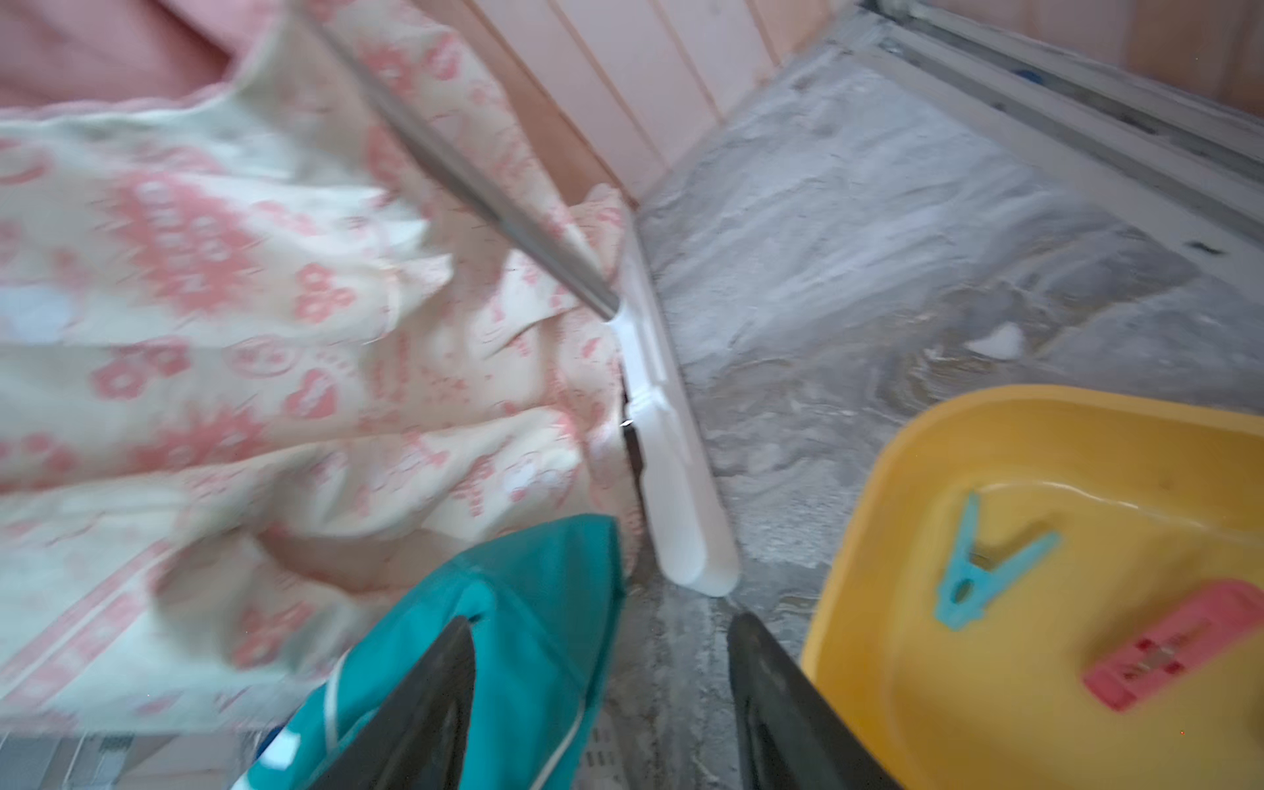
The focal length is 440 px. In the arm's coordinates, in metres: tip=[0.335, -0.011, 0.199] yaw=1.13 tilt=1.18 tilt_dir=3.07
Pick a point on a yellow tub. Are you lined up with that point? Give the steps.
Yellow tub: at (882, 548)
Going straight down, the gripper lands at: (833, 670)
Gap right in the picture: about 0.031 m
Gap up in the picture: about 0.042 m
Picture right, in the arm's axes = (cos(yaw), sin(yaw)) = (cos(1.13), sin(1.13)) = (0.427, 0.904)
Picture up, in the arm's axes = (-sin(yaw), cos(yaw)) = (-0.904, 0.427)
Move = gap right * picture right + gap up * picture up = 0.031 * (0.427, 0.904) + 0.042 * (-0.904, 0.427) = (-0.025, 0.046) m
Goal = tip + move = (0.335, -0.011) + (-0.025, 0.046) = (0.310, 0.035) m
Distance to move = sqrt((-0.025)^2 + 0.046^2) = 0.052 m
Lined up (within 0.02 m)? 0.052 >= 0.02, so no
